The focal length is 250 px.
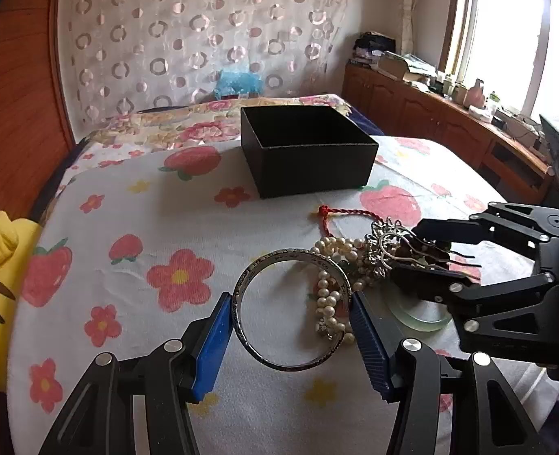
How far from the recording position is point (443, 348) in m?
0.14

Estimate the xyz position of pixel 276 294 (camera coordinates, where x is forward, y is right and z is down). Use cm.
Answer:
(17.4, -0.2, 4.8)

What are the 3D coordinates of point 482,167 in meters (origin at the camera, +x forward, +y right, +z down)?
(0.991, 1.084, -0.332)

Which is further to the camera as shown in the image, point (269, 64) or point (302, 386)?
point (269, 64)

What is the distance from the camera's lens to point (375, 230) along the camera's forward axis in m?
0.19

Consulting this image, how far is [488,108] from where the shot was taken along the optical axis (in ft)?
3.33

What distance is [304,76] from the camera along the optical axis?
1.87 metres

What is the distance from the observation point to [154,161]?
11.81 inches

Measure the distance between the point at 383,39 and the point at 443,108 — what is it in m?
1.00

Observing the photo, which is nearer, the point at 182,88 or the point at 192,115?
the point at 192,115

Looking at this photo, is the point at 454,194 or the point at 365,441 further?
the point at 454,194

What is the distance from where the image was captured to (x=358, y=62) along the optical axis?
1807 mm

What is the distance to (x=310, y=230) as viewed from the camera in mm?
223

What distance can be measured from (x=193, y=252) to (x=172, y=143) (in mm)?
858

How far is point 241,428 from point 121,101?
222.6 cm

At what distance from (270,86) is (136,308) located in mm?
2129

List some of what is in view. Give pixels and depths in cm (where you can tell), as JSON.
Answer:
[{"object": "silver bangle", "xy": [252, 274]}, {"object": "wooden cabinet", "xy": [435, 116], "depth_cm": 120.6}]

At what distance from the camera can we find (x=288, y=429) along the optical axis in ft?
0.35
